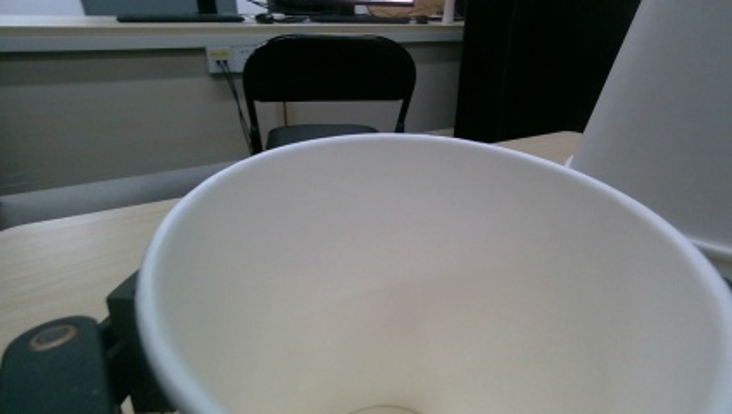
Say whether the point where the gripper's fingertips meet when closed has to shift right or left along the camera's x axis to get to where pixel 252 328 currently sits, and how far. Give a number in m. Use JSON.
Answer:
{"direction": "left", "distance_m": 0.036}

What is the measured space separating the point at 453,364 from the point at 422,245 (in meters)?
0.041

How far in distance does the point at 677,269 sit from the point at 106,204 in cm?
134.2

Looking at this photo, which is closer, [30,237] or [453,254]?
[453,254]

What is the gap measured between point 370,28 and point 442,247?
1.566 m

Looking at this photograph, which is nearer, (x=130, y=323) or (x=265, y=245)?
(x=130, y=323)

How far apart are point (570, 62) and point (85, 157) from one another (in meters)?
1.647

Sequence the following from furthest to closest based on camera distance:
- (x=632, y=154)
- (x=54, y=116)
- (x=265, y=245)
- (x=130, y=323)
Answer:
1. (x=54, y=116)
2. (x=632, y=154)
3. (x=265, y=245)
4. (x=130, y=323)

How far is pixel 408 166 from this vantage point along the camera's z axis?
0.099 m

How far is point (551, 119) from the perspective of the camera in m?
1.348

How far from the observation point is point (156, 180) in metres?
1.276

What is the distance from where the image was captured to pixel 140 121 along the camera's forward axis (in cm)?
126.3

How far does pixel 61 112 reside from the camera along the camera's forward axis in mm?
1155

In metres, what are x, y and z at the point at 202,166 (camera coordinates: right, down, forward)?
(-0.620, -0.156, 1.418)

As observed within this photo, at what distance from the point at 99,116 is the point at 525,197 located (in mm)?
1460

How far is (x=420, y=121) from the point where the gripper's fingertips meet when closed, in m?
1.757

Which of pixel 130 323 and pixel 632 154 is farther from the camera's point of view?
pixel 632 154

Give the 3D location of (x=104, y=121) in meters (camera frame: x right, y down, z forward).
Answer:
(-0.856, -0.281, 1.215)

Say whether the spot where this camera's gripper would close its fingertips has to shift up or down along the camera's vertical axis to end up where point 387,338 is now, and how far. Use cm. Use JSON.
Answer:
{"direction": "down", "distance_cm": 3.4}

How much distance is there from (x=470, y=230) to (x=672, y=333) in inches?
1.86

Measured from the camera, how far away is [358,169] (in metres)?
0.098

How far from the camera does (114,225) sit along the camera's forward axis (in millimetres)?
359

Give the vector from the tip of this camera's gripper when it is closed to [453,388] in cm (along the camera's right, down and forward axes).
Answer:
(1.8, 5.0, 0.4)

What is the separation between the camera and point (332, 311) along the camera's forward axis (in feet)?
0.352

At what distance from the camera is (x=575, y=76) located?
1.243m

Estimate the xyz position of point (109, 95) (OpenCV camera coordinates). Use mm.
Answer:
(-823, -359, 1192)

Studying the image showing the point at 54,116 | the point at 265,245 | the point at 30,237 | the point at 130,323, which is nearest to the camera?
the point at 130,323
